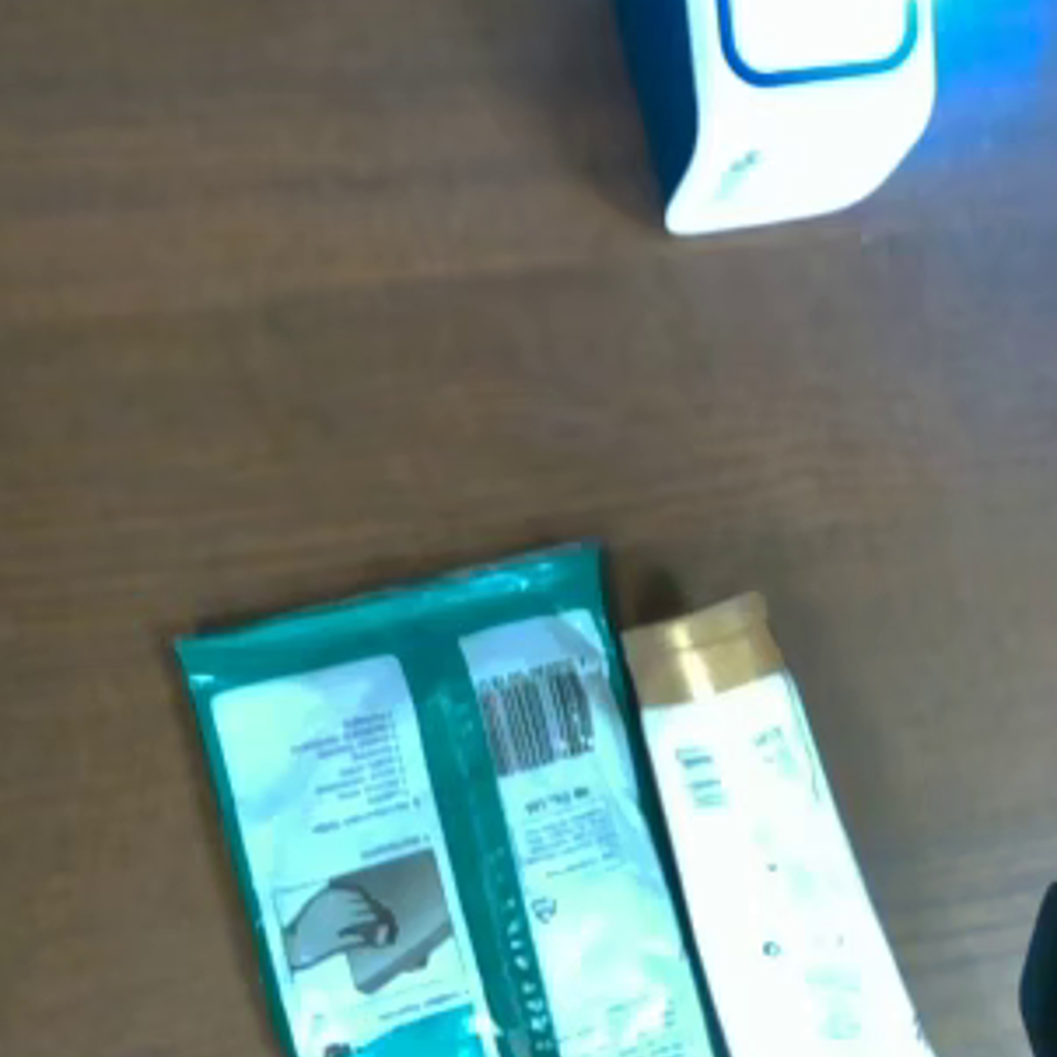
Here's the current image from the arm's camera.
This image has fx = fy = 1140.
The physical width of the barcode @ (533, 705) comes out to 35 mm.
